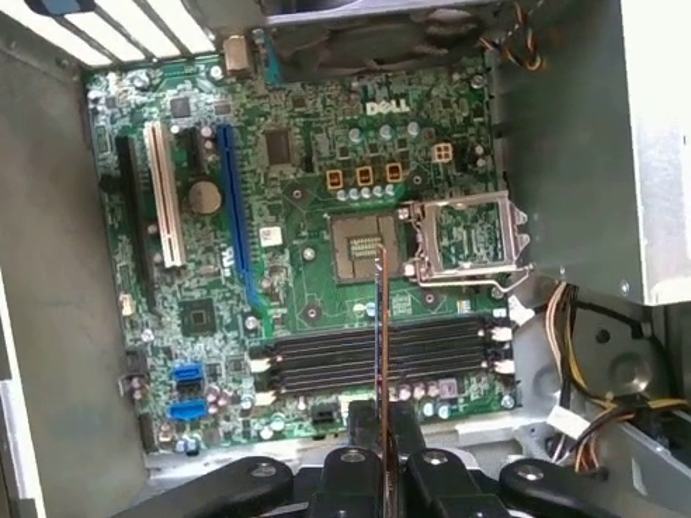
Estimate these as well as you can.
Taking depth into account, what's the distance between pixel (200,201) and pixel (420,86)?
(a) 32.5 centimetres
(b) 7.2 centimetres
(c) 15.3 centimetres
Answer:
c
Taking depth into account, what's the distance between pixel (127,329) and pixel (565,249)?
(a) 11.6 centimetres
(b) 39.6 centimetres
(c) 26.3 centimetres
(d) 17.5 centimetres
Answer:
c
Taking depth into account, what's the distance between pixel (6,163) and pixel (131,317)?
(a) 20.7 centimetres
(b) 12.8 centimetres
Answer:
b
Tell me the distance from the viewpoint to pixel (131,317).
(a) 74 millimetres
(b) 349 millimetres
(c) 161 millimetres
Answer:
b
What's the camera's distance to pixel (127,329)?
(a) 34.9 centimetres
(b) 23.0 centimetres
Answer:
a
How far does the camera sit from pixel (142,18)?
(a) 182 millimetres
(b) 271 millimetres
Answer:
b
